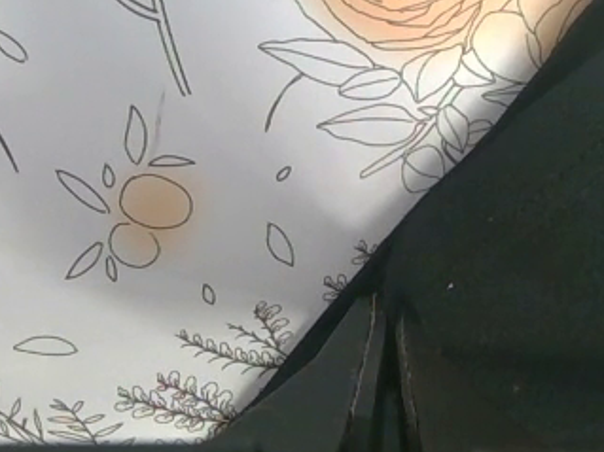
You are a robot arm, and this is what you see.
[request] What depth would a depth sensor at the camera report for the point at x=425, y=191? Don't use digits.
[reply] Fourteen centimetres
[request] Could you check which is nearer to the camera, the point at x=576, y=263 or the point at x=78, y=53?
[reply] The point at x=78, y=53
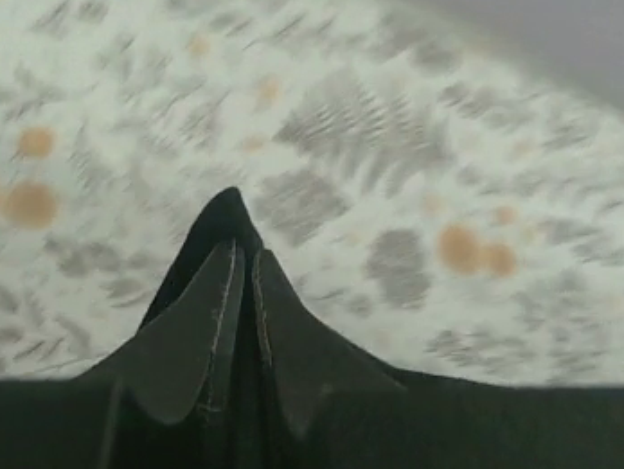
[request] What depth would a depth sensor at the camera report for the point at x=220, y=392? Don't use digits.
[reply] Eight centimetres
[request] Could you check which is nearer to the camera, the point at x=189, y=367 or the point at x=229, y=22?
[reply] The point at x=189, y=367
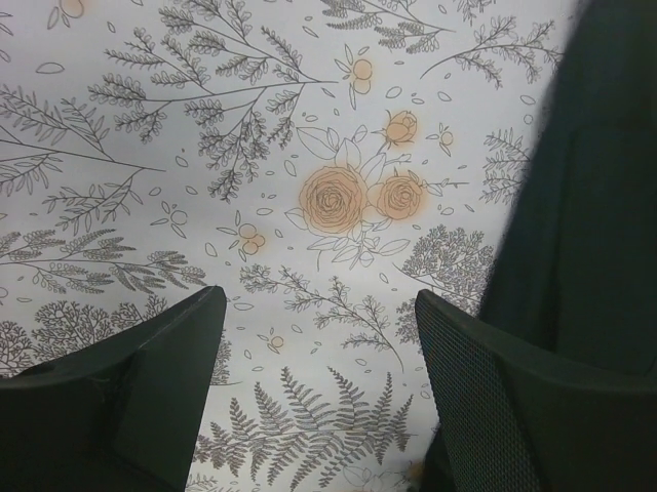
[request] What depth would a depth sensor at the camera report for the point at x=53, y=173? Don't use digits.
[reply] Nineteen centimetres
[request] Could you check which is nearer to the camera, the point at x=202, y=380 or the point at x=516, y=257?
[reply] The point at x=202, y=380
